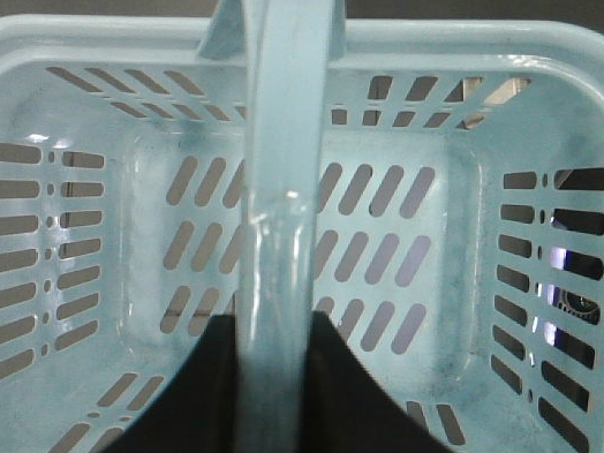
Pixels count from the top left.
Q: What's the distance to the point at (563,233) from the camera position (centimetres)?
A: 24.0cm.
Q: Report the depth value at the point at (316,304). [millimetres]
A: 343mm.
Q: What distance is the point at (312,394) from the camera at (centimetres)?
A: 9.6cm.
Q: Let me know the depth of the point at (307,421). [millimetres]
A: 102mm.
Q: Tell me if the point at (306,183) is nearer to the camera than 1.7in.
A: No.
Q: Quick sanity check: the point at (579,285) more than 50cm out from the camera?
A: No.
